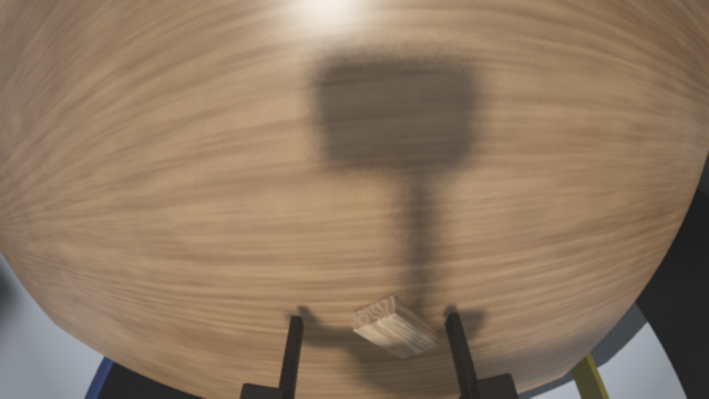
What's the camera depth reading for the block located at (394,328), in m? 0.100 m
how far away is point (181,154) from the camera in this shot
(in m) 0.074 m
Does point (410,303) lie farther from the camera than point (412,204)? yes
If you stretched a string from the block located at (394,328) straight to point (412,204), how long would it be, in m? 0.056 m
